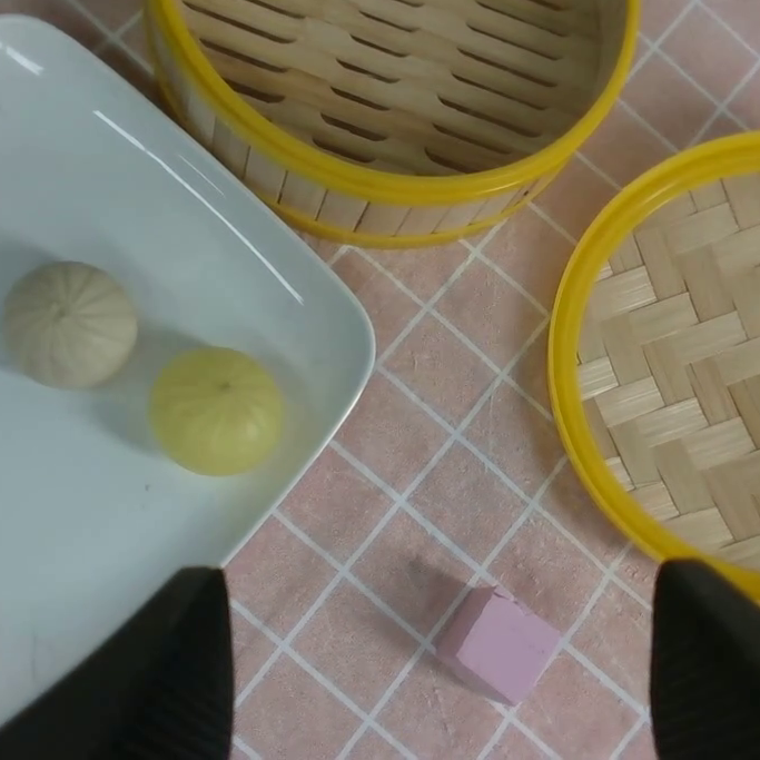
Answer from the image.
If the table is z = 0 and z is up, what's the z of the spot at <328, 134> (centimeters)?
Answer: Its height is 3 cm.
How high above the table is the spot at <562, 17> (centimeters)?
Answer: Its height is 3 cm.
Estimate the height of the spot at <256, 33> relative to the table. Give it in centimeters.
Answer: Its height is 3 cm.
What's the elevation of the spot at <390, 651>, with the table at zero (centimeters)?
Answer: Its height is 0 cm.
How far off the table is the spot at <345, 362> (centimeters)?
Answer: It's 2 cm up.
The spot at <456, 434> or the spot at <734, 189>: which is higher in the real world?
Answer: It's the spot at <734, 189>.
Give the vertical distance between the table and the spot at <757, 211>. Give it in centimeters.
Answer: It's 3 cm up.
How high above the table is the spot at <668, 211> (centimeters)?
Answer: Its height is 2 cm.
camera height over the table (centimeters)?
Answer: It's 45 cm up.
